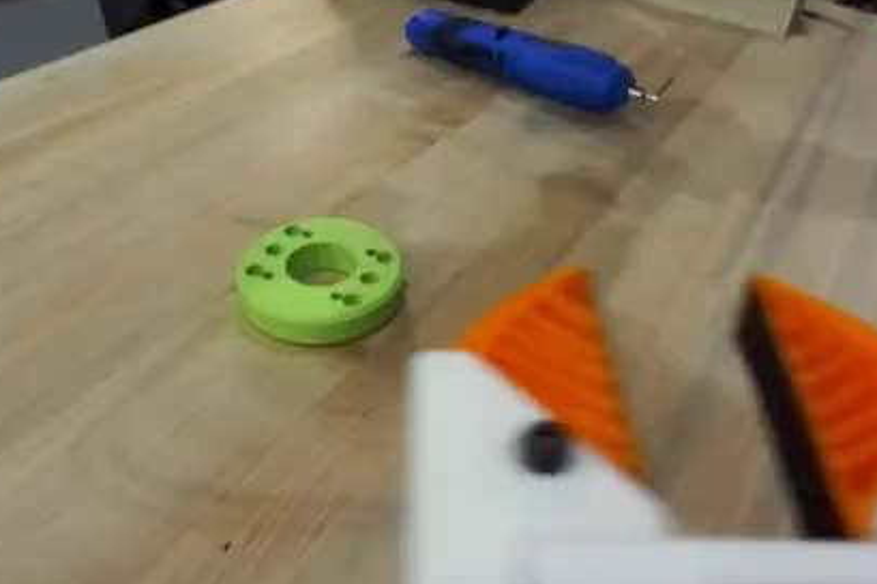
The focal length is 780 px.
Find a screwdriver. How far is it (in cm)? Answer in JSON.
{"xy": [571, 74], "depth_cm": 60.8}
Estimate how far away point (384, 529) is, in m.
0.32
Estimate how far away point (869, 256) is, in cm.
50.0
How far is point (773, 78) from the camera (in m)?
0.71
